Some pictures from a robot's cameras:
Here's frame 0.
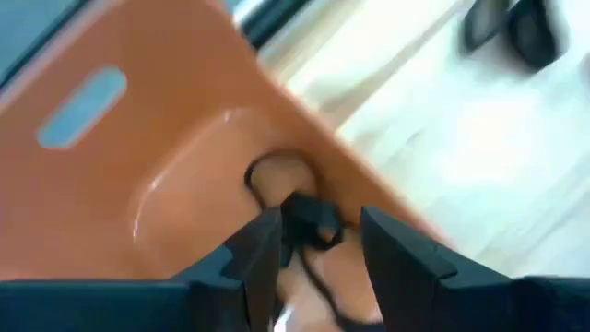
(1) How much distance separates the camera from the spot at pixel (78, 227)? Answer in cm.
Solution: Close to 19.9 centimetres.
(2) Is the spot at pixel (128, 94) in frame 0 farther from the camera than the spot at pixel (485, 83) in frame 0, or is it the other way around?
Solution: the spot at pixel (485, 83) in frame 0
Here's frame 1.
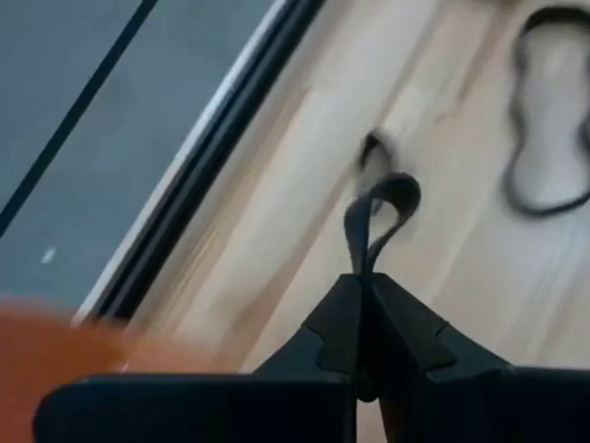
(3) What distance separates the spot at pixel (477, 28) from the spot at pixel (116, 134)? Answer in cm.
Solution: Straight line: 146.9 centimetres.
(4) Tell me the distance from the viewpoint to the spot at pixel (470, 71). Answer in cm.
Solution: Roughly 26.9 centimetres from the viewpoint.
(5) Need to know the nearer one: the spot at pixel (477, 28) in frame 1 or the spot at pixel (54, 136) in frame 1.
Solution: Closer: the spot at pixel (477, 28) in frame 1
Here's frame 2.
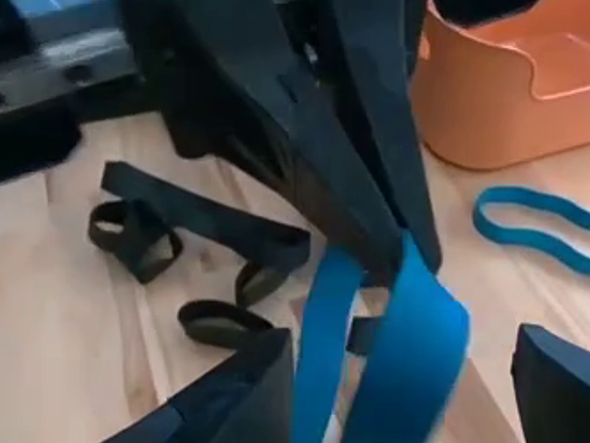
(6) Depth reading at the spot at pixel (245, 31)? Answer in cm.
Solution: It's about 12.3 centimetres away.
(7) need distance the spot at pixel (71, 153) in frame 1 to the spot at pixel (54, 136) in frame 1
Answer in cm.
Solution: Somewhere around 12.0 centimetres.
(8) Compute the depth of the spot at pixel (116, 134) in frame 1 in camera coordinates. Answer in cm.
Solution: 150.7 centimetres or so.
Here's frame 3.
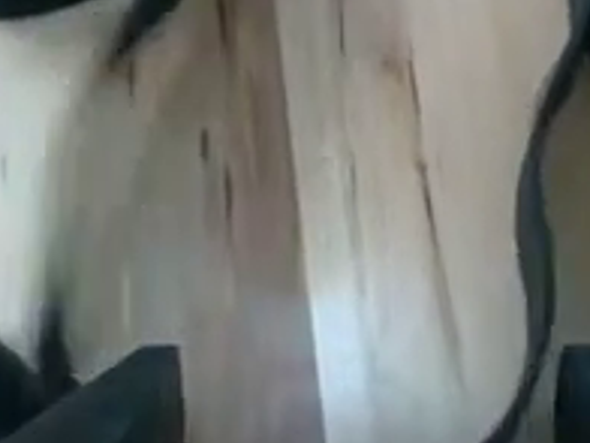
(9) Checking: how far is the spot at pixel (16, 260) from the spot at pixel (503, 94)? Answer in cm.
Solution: About 7.1 centimetres apart.
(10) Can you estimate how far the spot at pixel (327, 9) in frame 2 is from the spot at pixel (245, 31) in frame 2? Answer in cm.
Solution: Close to 2.1 centimetres.
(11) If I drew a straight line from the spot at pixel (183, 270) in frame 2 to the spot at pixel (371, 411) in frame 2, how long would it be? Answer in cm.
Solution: Close to 28.8 centimetres.
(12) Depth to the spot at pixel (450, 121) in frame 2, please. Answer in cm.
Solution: It's 41.6 centimetres away.
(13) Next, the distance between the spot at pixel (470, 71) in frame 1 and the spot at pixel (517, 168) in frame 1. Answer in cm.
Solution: About 7.9 centimetres apart.
